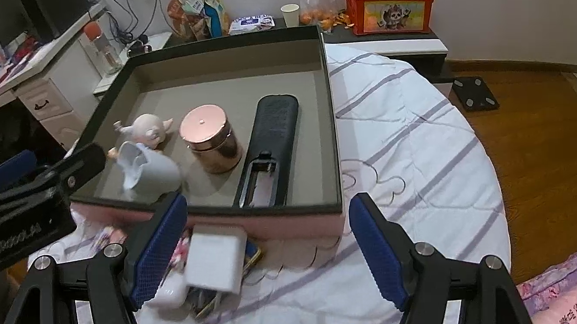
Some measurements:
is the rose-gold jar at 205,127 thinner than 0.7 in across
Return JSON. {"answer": false}
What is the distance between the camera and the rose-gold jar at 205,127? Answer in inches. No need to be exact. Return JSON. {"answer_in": 9}
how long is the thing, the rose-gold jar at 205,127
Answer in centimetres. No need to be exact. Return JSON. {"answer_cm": 6}
